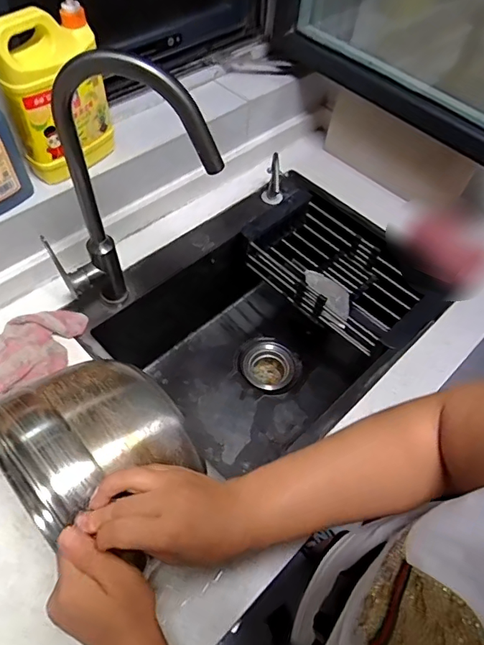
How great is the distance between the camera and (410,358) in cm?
74.4

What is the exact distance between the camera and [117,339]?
95.4 cm

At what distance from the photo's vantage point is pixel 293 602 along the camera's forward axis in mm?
1049

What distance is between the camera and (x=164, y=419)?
0.456m

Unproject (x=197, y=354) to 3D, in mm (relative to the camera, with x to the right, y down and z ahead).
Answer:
(-90, 65, 948)

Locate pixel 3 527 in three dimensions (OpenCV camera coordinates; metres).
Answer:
(-0.289, 0.249, 0.564)

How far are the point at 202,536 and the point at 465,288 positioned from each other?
0.889m

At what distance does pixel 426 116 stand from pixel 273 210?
309 millimetres

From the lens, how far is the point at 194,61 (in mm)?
888

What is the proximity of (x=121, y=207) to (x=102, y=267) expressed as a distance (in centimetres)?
22.1

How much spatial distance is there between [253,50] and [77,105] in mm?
416

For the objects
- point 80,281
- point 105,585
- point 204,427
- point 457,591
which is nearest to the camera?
point 457,591

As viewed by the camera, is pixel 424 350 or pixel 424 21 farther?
pixel 424 21

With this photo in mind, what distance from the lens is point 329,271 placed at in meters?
0.935

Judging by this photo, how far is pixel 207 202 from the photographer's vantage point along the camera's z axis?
0.912m

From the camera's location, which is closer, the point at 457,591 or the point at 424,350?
the point at 457,591

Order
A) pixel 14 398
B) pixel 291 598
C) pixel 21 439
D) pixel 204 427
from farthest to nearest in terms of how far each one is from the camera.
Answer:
pixel 291 598 > pixel 204 427 > pixel 14 398 > pixel 21 439

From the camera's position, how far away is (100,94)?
0.693 m

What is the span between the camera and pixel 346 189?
979mm

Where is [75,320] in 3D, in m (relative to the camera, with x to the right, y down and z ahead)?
(-0.262, -0.003, 0.731)

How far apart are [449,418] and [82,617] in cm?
32.4

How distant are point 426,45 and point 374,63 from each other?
38.3 centimetres

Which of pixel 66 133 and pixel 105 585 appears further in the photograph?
pixel 66 133
